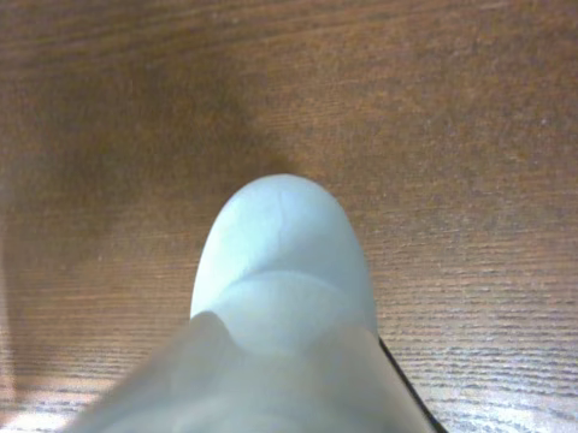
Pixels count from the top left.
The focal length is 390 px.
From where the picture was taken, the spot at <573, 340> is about 14.9 cm away.
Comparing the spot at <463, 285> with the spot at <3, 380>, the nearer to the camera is the spot at <463, 285>.
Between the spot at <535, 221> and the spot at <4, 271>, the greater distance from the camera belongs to the spot at <4, 271>.
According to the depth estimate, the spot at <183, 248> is 16.3 cm from the camera.
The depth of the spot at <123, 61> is 16.2 cm.
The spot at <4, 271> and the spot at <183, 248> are 9.0 cm apart.
